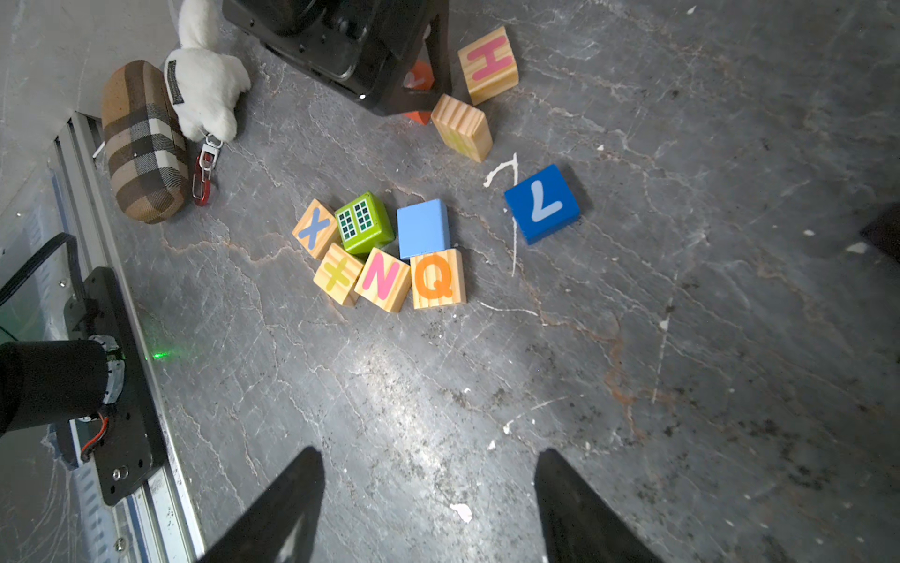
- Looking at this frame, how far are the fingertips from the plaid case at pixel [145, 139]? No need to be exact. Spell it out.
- Three hundred forty-five millimetres
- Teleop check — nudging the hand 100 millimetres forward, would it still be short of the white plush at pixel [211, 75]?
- Yes
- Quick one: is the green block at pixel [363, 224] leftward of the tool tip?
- Yes
